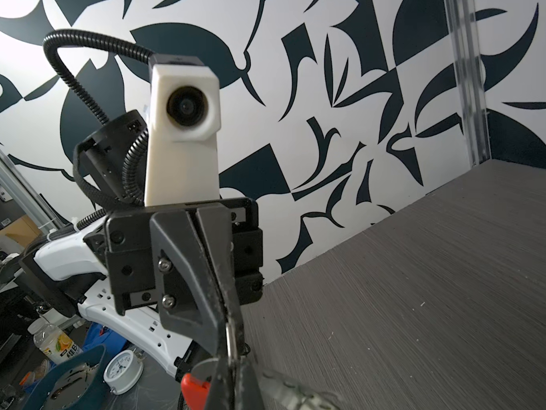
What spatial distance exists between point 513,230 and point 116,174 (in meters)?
0.659

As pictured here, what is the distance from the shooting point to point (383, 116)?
72.1 cm

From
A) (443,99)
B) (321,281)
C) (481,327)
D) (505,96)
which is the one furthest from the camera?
(443,99)

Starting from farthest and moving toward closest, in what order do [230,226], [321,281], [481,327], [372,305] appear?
[321,281]
[372,305]
[481,327]
[230,226]

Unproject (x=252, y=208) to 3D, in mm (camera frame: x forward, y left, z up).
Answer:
(190, 16, -3)

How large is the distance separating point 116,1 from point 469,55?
766mm

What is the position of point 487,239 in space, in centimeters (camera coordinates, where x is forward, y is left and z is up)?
(56.1, -38.8, -6.3)

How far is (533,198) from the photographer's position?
1.974ft

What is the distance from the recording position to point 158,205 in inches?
6.51

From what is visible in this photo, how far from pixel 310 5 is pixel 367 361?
64.7 cm

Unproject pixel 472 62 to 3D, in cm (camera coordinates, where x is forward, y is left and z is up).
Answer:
(70.3, -44.1, 29.9)

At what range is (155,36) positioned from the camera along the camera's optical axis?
1.759 ft

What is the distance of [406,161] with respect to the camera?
77.6 cm

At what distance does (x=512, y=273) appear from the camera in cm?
48.9

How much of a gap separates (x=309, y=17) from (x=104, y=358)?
2.938ft

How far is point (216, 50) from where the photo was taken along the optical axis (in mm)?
575

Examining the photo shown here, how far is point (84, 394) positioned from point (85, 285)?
0.335 metres

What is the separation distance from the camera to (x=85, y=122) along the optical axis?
0.547 metres

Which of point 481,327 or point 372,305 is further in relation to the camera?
point 372,305

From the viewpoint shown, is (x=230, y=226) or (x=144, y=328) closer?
(x=230, y=226)

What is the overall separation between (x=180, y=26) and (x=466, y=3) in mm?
603

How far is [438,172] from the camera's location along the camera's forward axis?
2.652 feet

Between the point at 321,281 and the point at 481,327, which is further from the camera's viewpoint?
the point at 321,281
